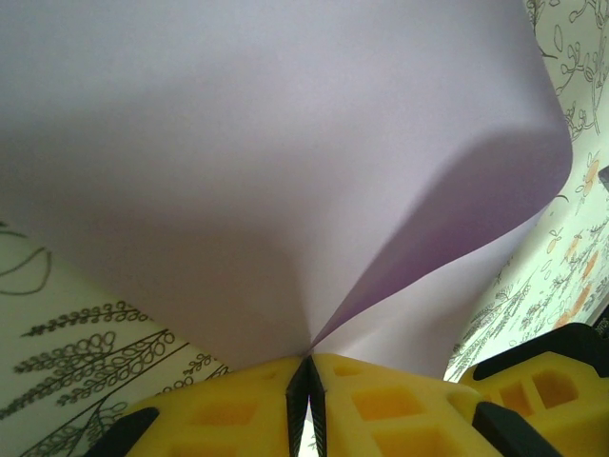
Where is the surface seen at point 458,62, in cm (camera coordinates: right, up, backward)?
(3.7, 4.1, -9.0)

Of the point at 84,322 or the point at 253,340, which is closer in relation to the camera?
the point at 84,322

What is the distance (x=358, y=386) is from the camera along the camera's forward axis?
0.228 ft

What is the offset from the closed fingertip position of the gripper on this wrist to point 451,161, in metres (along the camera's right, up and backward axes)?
(0.038, 0.053, -0.009)

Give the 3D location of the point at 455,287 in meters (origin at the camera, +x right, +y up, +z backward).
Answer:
(0.053, -0.021, -0.133)

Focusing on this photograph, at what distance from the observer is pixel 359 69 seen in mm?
71

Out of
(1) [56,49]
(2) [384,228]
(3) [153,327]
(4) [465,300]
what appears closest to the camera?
(1) [56,49]

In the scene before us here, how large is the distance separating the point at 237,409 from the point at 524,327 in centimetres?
20.0

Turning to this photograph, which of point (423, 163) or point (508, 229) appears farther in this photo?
point (508, 229)

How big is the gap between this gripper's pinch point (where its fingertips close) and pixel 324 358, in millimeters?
10

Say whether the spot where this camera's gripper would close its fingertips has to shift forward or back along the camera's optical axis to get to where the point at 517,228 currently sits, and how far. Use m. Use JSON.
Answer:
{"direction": "forward", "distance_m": 0.056}

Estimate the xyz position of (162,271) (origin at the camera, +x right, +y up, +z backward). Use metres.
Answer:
(-0.024, -0.007, -0.060)

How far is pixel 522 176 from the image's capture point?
13.6 cm

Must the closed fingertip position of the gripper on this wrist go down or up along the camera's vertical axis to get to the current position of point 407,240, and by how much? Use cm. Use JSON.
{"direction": "up", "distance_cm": 3.1}

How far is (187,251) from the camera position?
0.202 feet

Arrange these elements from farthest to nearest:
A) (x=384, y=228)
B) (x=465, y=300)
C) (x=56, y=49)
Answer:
(x=465, y=300) → (x=384, y=228) → (x=56, y=49)

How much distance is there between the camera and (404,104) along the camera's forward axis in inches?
3.25

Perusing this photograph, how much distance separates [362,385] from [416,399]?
1.0 centimetres

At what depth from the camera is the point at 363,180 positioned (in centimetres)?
8.3

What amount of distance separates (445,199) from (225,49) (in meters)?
0.077

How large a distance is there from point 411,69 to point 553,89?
0.254 feet

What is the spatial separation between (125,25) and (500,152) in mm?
113

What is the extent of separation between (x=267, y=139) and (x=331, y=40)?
0.069 ft

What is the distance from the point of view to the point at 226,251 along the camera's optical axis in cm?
6.7

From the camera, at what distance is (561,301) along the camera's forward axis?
0.244m

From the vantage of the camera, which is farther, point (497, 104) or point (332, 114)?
point (497, 104)

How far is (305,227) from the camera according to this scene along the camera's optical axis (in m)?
0.076
